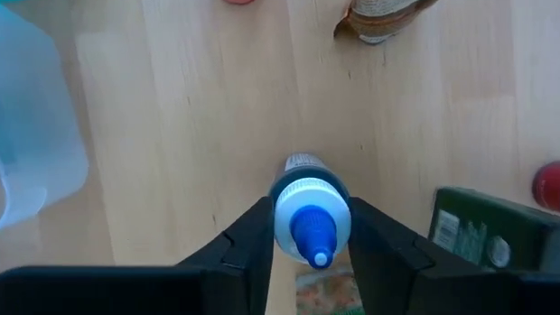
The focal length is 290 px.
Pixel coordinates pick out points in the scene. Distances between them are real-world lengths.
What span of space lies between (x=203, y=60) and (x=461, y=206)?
0.18 metres

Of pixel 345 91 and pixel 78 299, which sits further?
pixel 345 91

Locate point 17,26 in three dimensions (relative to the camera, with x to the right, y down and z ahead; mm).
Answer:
(-155, -77, 173)

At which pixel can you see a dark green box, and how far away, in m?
[482,237], 0.146 m

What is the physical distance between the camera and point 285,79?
7.54 inches

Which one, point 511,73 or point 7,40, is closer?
point 7,40

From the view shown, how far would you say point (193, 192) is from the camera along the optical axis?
7.84 inches

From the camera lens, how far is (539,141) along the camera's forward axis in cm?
19.1

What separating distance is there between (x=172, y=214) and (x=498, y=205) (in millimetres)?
192

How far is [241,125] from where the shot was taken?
195 millimetres

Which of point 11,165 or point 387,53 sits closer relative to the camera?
point 11,165

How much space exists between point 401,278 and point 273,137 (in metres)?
0.14

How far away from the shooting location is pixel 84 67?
0.19 m

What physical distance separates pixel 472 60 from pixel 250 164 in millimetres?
160

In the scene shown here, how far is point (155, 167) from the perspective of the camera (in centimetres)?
19.8

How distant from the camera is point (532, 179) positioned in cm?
19.4

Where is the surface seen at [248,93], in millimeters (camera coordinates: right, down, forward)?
(-21, -42, 193)

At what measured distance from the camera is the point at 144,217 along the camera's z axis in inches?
7.92
